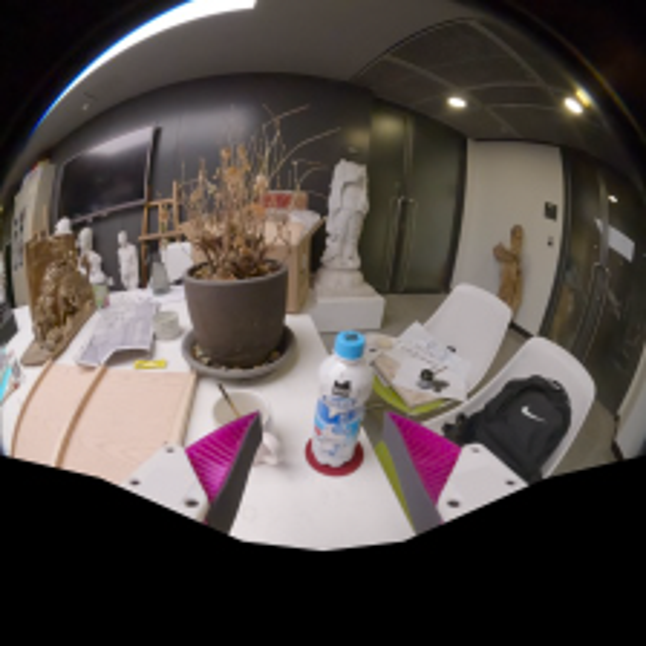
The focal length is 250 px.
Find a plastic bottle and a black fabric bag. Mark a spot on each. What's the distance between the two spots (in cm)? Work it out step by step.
Plastic bottle: at (344, 379), depth ≈ 25.2 cm
Black fabric bag: at (523, 425), depth ≈ 48.4 cm
Difference across the image ≈ 58.4 cm
Depth difference = 48.4 - 25.2 = 23.2 cm
Distance = sqrt(difference across the image^2 + depth difference^2) = sqrt(58.4^2 + 23.2^2) = 62.8 cm
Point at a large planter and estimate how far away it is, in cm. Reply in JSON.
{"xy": [237, 324], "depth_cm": 44.7}
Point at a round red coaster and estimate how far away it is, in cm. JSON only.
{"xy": [359, 459], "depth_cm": 33.7}
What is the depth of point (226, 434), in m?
0.114
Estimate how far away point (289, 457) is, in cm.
33.9
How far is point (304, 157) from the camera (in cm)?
218.8
